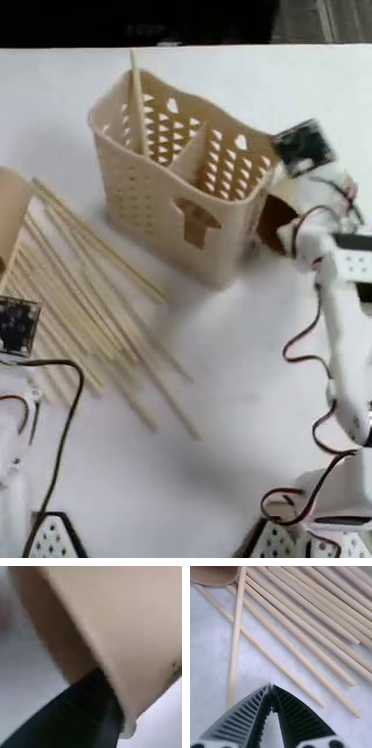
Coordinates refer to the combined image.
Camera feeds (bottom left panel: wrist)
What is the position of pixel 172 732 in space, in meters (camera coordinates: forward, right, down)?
(0.165, 0.035, 0.032)

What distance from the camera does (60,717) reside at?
0.105 m

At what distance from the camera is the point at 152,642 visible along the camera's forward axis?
10.5 cm

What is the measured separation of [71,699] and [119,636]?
2.5cm

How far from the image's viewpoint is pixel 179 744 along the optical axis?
16.5cm

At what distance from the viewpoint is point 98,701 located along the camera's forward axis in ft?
0.363

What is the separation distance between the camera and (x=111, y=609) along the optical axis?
96mm

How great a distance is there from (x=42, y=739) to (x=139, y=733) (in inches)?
2.92

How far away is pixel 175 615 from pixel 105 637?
0.024m

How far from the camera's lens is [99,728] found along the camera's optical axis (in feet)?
0.330

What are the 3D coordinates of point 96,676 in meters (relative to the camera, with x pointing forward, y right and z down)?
(0.122, 0.002, 0.006)

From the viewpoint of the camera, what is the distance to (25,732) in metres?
0.101

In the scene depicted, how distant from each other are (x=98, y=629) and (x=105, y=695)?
0.082 feet

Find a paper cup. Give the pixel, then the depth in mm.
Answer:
(167, 575), 104 mm

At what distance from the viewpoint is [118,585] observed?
0.098 meters

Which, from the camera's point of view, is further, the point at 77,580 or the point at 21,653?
the point at 21,653

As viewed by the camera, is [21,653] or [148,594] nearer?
[148,594]

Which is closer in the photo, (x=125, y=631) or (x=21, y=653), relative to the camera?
(x=125, y=631)
